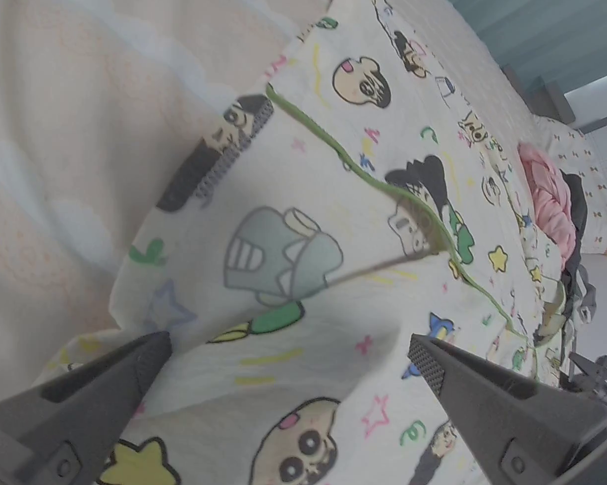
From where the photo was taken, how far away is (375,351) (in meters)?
0.108

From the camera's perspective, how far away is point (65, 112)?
2.21 inches

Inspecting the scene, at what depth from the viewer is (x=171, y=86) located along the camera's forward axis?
0.077 m

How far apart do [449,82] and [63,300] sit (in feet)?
1.140

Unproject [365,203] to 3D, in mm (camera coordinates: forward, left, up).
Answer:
(122, -30, 18)

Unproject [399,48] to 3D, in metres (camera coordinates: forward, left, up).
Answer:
(0.177, -0.086, 0.164)

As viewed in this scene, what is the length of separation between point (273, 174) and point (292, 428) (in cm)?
9.5

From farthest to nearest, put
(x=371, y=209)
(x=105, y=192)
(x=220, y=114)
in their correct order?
(x=371, y=209)
(x=220, y=114)
(x=105, y=192)

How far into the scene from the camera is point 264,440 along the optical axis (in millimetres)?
75

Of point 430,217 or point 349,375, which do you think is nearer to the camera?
point 349,375

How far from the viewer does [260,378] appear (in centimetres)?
8.1

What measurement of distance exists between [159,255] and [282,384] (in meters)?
0.059

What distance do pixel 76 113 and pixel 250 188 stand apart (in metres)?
0.067

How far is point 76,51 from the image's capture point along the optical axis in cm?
5.7

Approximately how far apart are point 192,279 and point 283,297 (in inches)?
1.28

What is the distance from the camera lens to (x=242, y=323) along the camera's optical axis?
0.275 ft

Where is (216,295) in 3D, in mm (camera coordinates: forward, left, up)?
(78, 27, -17)

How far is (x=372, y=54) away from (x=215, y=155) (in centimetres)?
13.7

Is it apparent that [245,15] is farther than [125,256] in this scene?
Yes

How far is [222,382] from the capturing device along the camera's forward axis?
0.075 m

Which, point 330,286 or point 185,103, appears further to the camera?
point 330,286

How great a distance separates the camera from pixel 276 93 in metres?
0.101

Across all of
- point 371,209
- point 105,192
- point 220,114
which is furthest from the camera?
point 371,209
